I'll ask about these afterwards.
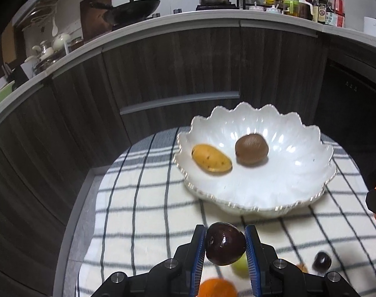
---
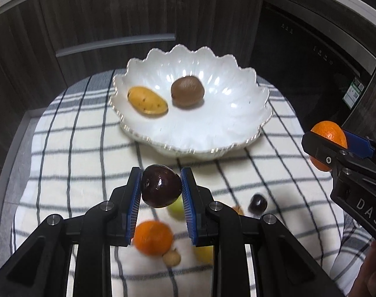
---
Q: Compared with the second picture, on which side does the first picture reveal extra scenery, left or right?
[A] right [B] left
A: [B]
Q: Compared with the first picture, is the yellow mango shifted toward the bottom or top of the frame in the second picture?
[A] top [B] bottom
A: [A]
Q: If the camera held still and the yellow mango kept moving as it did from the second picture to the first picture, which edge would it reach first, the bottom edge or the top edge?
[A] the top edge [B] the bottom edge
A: [B]
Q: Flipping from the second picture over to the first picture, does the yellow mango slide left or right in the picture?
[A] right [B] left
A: [A]
